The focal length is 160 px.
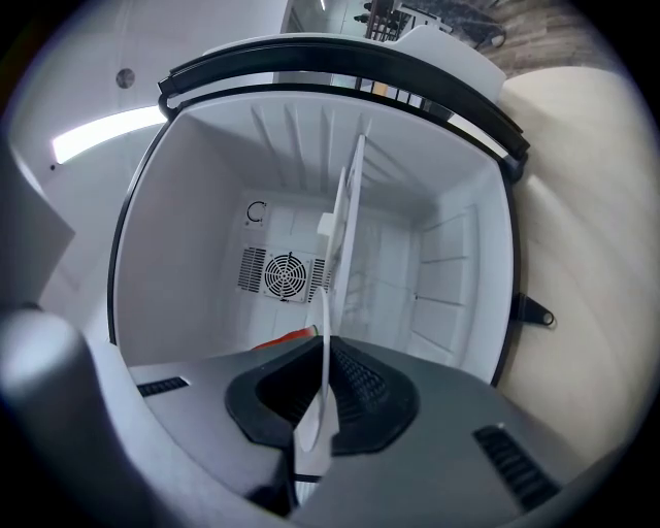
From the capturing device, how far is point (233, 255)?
11.64 inches

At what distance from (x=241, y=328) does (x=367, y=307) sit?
26.4 cm

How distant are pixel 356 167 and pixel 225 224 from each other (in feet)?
0.87

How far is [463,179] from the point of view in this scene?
0.17m

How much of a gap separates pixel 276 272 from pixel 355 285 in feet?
0.51

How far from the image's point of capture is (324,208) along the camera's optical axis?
0.31 m

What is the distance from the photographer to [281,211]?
0.31m

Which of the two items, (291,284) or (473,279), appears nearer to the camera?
(473,279)

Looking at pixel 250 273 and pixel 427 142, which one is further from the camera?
pixel 250 273

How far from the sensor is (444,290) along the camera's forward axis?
203 millimetres

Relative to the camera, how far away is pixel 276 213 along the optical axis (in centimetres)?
30.7

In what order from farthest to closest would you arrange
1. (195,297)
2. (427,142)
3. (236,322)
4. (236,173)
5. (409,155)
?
(236,322) → (236,173) → (195,297) → (409,155) → (427,142)

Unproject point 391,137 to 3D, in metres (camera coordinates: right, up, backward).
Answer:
(0.070, 0.145, -0.145)

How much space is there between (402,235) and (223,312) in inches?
16.53

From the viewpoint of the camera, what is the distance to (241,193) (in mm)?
289

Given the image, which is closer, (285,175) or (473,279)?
(473,279)

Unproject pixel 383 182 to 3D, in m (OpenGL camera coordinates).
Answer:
(0.084, 0.129, -0.227)

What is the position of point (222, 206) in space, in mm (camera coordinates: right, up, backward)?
(-200, 103, -245)

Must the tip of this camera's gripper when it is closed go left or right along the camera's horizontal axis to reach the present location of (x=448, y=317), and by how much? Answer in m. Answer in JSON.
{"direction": "right", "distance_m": 0.175}

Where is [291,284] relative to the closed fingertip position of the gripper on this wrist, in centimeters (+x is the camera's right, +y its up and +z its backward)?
(-6.8, 1.1, -18.2)

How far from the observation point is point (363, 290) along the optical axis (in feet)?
1.00

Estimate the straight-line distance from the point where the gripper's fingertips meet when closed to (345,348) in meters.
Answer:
0.03

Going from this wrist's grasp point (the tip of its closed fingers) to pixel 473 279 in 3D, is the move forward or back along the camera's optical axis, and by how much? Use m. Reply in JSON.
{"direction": "forward", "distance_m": 0.048}

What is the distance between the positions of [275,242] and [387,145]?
0.25 m

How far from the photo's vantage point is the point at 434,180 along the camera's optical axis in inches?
7.63

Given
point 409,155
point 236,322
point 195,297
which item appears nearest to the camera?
point 409,155

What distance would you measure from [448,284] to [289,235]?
0.29 m
